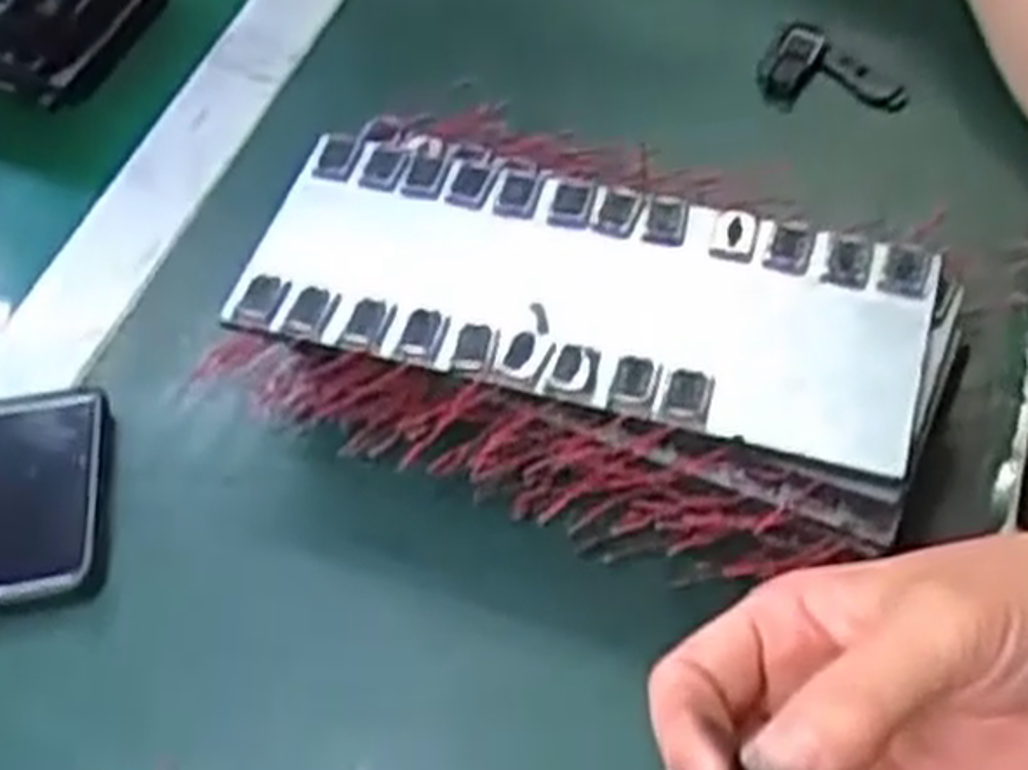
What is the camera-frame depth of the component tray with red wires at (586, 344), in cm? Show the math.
Edges: (258, 238), (923, 450)
Actual span across the view ≈ 21.8 cm
Span in the image = √((923 - 258)² + (450 - 238)²) = 698 px
Focal length ≈ 1400 px
Depth = focal length × actual span / span in the image = 1400 × 21.8 / 698 = 43.7 cm
